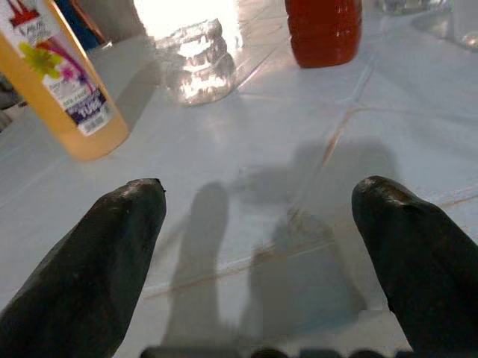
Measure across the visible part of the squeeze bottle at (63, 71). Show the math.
Real span ≈ 5.0 cm
Edges: (22, 96), (87, 57)
Span in pixels = √((87 − 22)² + (96 − 57)²) = 76 px
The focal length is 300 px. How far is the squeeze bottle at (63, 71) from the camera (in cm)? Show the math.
Depth = focal length × real span / span in pixels = 300 × 5.0 / 76 = 19.7 cm
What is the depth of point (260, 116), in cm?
22.0
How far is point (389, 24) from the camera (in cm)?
28.7
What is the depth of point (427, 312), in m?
0.065
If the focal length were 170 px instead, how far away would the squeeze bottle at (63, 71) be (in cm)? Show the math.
Depth = focal length × real span / span in pixels = 170 × 5.0 / 76 = 11.2 cm
